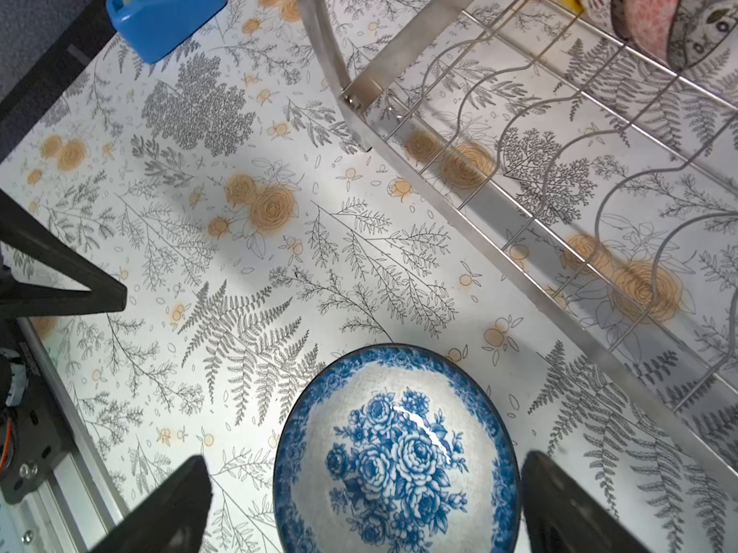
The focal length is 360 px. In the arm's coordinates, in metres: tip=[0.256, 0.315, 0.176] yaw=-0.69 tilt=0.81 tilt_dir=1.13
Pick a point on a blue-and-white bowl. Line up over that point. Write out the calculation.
Blue-and-white bowl: at (398, 476)
Spot straight below the gripper: (419, 429)
Offset right in the image ≈ -0.013 m
Offset up in the image ≈ -0.025 m
Image right, in the arm's axes = (cos(yaw), sin(yaw)) = (cos(-0.69), sin(-0.69)) = (0.771, -0.637)
Image up, in the arm's axes = (-sin(yaw), cos(yaw)) = (0.637, 0.771)
Move = offset right × image right + offset up × image up = -0.013 × (0.771, -0.637) + (-0.025) × (0.637, 0.771) = (-0.026, -0.011) m
New position = tip + move = (0.256, 0.315) + (-0.026, -0.011) = (0.230, 0.304) m
Length of the move = √((-0.026)² + (-0.011)²) = 0.028 m
Already lined up (within 0.02 m)? 0.028 ≥ 0.02, so no
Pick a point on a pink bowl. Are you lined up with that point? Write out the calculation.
Pink bowl: at (645, 19)
Spot straight below the gripper: (419, 429)
Offset right in the image ≈ 0.141 m
Offset up in the image ≈ 0.209 m
Image right, in the arm's axes = (cos(yaw), sin(yaw)) = (cos(-0.69), sin(-0.69)) = (0.771, -0.637)
Image up, in the arm's axes = (-sin(yaw), cos(yaw)) = (0.637, 0.771)
Move = offset right × image right + offset up × image up = 0.141 × (0.771, -0.637) + 0.209 × (0.637, 0.771) = (0.242, 0.071) m
New position = tip + move = (0.256, 0.315) + (0.242, 0.071) = (0.498, 0.386) m
Length of the move = √(0.242² + 0.071²) = 0.252 m
Lined up (within 0.02 m)? 0.252 ≥ 0.02, so no
